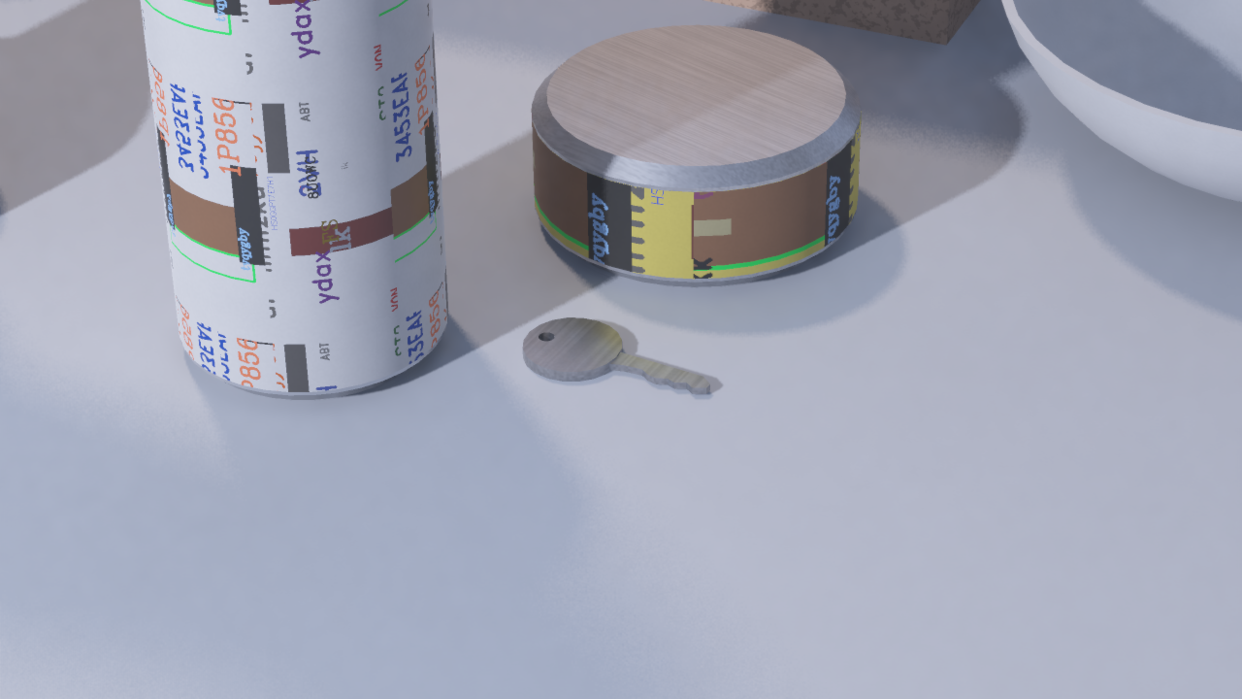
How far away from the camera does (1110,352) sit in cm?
68.5

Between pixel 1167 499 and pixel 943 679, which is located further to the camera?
pixel 1167 499

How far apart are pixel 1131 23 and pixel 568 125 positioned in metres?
0.186

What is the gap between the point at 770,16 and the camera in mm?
839

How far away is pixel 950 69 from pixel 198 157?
0.259m

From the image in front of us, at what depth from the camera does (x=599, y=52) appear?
744 mm

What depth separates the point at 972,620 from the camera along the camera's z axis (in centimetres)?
59.9

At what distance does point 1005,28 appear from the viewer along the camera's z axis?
831 mm

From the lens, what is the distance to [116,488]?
64.3 centimetres

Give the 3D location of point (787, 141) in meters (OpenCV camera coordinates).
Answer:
(0.041, -0.052, 0.703)

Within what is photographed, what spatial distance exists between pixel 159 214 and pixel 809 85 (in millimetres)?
175

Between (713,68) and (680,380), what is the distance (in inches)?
4.06

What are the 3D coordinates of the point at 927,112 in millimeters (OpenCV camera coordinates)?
(86, -66, 788)

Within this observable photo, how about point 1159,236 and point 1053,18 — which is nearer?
point 1159,236

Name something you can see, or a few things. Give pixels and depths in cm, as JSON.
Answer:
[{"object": "can", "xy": [696, 154], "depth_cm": 69.8}]

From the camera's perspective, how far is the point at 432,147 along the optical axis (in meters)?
0.658

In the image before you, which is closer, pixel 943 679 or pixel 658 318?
pixel 943 679

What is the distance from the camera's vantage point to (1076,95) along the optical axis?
0.718 m
